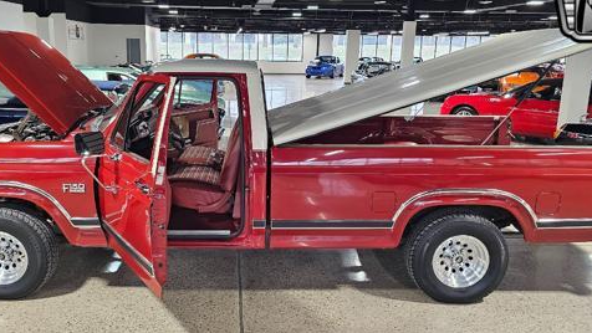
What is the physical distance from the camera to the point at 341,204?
4046 millimetres

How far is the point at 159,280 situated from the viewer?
316cm

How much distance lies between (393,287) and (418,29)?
38.7 m

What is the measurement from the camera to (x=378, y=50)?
2121 inches

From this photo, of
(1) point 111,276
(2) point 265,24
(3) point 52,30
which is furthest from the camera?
(2) point 265,24

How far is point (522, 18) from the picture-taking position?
110 ft

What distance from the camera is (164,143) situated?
346cm

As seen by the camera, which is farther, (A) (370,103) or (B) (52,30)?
(B) (52,30)

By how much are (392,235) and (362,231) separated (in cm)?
24

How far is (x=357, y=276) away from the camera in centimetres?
484

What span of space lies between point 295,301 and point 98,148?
200 centimetres

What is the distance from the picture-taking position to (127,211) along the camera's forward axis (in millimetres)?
3537

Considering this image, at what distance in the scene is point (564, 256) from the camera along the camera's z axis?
552cm

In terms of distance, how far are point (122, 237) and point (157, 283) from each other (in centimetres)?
68

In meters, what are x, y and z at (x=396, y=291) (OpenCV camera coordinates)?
(0.86, 1.08, 4.53)

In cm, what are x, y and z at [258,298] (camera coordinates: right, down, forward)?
(-32, 110, 431)

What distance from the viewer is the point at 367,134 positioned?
5779 millimetres

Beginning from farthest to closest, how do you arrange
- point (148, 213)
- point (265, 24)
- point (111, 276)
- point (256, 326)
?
point (265, 24) > point (111, 276) > point (256, 326) > point (148, 213)

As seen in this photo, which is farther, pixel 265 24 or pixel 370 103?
pixel 265 24

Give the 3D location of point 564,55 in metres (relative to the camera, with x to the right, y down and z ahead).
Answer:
(1.95, -0.81, 3.89)

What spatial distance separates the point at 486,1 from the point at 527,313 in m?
22.3

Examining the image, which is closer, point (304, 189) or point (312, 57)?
point (304, 189)

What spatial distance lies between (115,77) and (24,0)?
33.7 feet
